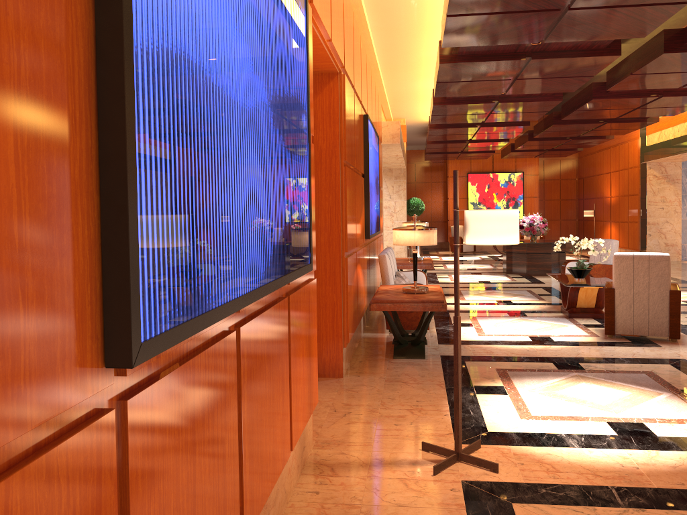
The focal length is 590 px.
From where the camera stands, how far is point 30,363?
36.5 inches

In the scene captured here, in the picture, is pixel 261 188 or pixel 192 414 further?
pixel 261 188

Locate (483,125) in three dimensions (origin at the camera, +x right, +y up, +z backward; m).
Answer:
(3.06, 2.36, -12.99)

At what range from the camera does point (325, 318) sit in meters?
5.17

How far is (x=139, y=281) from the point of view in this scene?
3.89 ft

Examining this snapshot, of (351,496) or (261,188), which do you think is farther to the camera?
(351,496)

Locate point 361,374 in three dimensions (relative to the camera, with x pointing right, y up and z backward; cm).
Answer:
(16, -125, -527)

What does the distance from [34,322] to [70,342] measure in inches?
4.3

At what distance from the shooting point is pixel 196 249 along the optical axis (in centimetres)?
149

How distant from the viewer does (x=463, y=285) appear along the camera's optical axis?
11643 millimetres

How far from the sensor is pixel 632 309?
645cm

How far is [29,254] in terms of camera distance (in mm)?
928

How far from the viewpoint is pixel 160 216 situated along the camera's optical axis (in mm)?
1285

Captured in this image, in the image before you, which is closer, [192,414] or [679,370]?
[192,414]

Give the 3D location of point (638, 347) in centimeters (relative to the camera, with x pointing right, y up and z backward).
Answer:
(304, -118, -614)

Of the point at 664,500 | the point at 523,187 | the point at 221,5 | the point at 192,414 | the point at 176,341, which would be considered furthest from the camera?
the point at 523,187

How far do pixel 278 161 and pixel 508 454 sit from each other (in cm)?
227

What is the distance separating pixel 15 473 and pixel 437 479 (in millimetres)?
2664

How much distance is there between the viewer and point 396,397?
15.1ft

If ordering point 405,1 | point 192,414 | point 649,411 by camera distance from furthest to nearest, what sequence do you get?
point 405,1
point 649,411
point 192,414

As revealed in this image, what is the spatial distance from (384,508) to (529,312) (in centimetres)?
606

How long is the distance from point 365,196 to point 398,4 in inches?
109

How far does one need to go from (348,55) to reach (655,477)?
4047 millimetres
